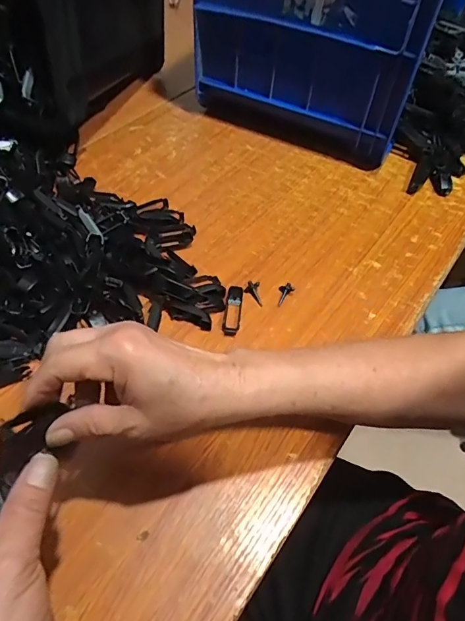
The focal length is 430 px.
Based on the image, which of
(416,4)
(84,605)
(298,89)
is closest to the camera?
(84,605)

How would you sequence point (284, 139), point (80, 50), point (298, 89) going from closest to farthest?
point (80, 50) < point (298, 89) < point (284, 139)

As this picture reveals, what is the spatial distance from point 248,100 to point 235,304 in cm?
34.2

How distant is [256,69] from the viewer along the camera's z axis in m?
0.58

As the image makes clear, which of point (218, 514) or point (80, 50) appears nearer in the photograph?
point (218, 514)

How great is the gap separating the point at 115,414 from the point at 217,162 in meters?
0.44

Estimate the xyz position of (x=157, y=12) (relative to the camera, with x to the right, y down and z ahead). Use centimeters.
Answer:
(-11.7, -46.6, 67.1)

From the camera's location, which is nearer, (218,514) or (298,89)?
(218,514)

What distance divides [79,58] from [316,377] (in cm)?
46.9

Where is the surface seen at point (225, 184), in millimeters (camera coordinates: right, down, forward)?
(-9, -170, 575)

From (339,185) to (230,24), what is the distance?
0.25 metres

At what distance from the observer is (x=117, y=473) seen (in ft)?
1.13

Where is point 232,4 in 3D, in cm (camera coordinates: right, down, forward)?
(0.0, -39.4, 55.2)

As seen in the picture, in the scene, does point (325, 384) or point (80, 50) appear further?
point (80, 50)

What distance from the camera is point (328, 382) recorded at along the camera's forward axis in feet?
0.98

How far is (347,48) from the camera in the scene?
19.78 inches

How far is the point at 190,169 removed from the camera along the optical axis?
1.944 ft

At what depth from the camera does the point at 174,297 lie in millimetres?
436

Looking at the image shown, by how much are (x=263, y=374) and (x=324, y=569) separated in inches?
9.82

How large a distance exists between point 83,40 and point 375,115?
37.1 cm

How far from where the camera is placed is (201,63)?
0.61 m

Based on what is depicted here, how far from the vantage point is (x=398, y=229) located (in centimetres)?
54.2

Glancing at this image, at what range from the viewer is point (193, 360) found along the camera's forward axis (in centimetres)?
27.8
